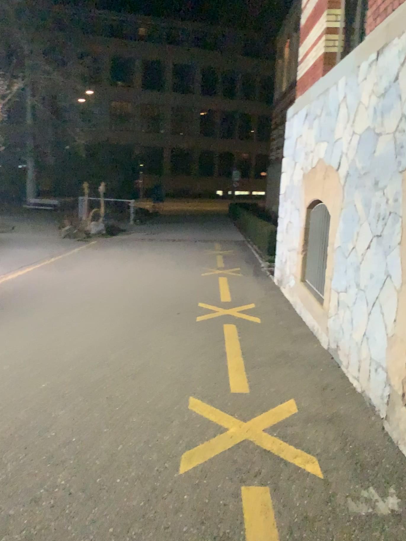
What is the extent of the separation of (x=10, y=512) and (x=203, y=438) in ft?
3.79

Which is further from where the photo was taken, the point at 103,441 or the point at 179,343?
the point at 179,343

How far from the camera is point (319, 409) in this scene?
11.1 ft

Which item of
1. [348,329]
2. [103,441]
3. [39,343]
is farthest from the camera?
[39,343]

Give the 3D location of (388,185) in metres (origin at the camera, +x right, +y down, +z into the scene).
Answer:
(1.26, -0.58, 3.18)

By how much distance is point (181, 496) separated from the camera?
2.40 metres

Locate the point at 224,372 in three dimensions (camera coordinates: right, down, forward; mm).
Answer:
(181, 881, 4087)

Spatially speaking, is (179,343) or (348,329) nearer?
(348,329)

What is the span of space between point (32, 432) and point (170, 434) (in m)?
0.88

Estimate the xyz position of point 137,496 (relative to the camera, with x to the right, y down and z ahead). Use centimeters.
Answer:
(-33, 115, 240)

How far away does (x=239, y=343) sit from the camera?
481 centimetres

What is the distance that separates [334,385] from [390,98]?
7.18ft

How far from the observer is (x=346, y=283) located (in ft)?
14.0

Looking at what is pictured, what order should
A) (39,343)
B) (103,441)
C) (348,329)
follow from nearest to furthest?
(103,441) < (348,329) < (39,343)

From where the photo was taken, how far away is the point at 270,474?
2.59m

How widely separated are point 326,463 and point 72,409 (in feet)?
5.72

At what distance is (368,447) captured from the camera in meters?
2.87

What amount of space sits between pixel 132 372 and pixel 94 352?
2.11ft

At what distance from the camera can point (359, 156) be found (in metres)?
3.87

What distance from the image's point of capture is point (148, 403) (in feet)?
11.3

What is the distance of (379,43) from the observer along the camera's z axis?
356 cm

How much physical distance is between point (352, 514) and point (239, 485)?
1.88 feet
